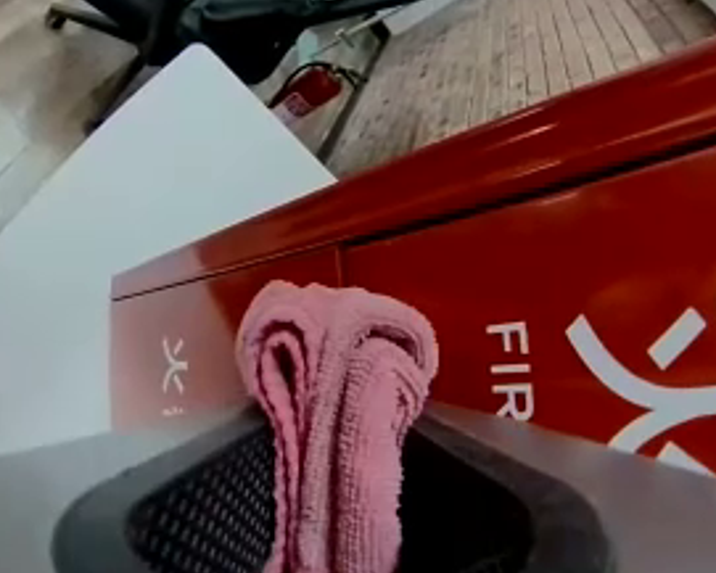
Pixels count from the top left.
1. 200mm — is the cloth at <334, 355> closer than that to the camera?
Yes
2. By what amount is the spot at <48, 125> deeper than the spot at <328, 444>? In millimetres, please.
797
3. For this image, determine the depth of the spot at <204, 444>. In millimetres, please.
80
